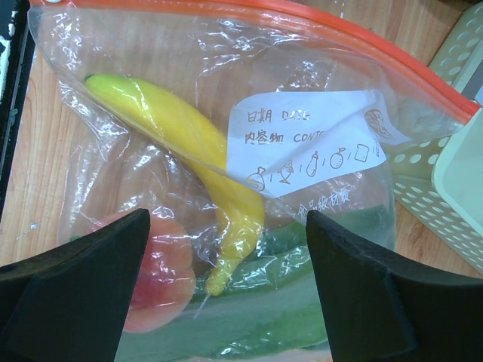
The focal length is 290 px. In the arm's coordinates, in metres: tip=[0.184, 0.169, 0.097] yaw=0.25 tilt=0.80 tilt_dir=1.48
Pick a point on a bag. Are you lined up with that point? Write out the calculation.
Bag: pixel (237, 117)
Spot straight below the gripper: (195, 190)
Offset right in the image ≈ 0.002 m
Offset up in the image ≈ 0.049 m
Image right, in the arm's axes = (cos(yaw), sin(yaw)) = (cos(0.25), sin(0.25)) = (0.969, 0.247)
Image up, in the arm's axes = (-sin(yaw), cos(yaw)) = (-0.247, 0.969)
Move = offset right × image right + offset up × image up = 0.002 × (0.969, 0.247) + 0.049 × (-0.247, 0.969) = (-0.010, 0.048) m
New position = tip + move = (0.184, 0.169) + (-0.010, 0.048) = (0.174, 0.217) m
Length of the move = √((-0.010)² + 0.048²) = 0.049 m
Lined up (within 0.02 m)? 0.049 ≥ 0.02, so no
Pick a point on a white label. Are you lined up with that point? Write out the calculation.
White label: pixel (294, 139)
Spot straight below the gripper: (195, 190)
Offset right in the image ≈ 0.031 m
Offset up in the image ≈ 0.039 m
Image right, in the arm's axes = (cos(yaw), sin(yaw)) = (cos(0.25), sin(0.25)) = (0.969, 0.247)
Image up, in the arm's axes = (-sin(yaw), cos(yaw)) = (-0.247, 0.969)
Move = offset right × image right + offset up × image up = 0.031 × (0.969, 0.247) + 0.039 × (-0.247, 0.969) = (0.020, 0.045) m
New position = tip + move = (0.184, 0.169) + (0.020, 0.045) = (0.204, 0.214) m
Length of the move = √(0.020² + 0.045²) = 0.049 m
Lined up (within 0.02 m)? 0.049 ≥ 0.02, so no
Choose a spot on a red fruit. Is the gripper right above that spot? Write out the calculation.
Red fruit: pixel (163, 292)
Spot straight below the gripper: (195, 190)
Offset right in the image ≈ -0.031 m
Offset up in the image ≈ -0.046 m
Image right, in the arm's axes = (cos(yaw), sin(yaw)) = (cos(0.25), sin(0.25)) = (0.969, 0.247)
Image up, in the arm's axes = (-sin(yaw), cos(yaw)) = (-0.247, 0.969)
Move = offset right × image right + offset up × image up = -0.031 × (0.969, 0.247) + (-0.046) × (-0.247, 0.969) = (-0.019, -0.052) m
New position = tip + move = (0.184, 0.169) + (-0.019, -0.052) = (0.165, 0.117) m
Length of the move = √((-0.019)² + (-0.052)²) = 0.055 m
Lined up (within 0.02 m)? 0.055 ≥ 0.02, so no
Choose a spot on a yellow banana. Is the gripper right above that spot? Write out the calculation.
Yellow banana: pixel (149, 108)
Spot straight below the gripper: (195, 190)
Offset right in the image ≈ -0.034 m
Offset up in the image ≈ 0.056 m
Image right, in the arm's axes = (cos(yaw), sin(yaw)) = (cos(0.25), sin(0.25)) = (0.969, 0.247)
Image up, in the arm's axes = (-sin(yaw), cos(yaw)) = (-0.247, 0.969)
Move = offset right × image right + offset up × image up = -0.034 × (0.969, 0.247) + 0.056 × (-0.247, 0.969) = (-0.047, 0.046) m
New position = tip + move = (0.184, 0.169) + (-0.047, 0.046) = (0.137, 0.215) m
Length of the move = √((-0.047)² + 0.046²) = 0.066 m
Lined up (within 0.02 m)? 0.066 ≥ 0.02, so no
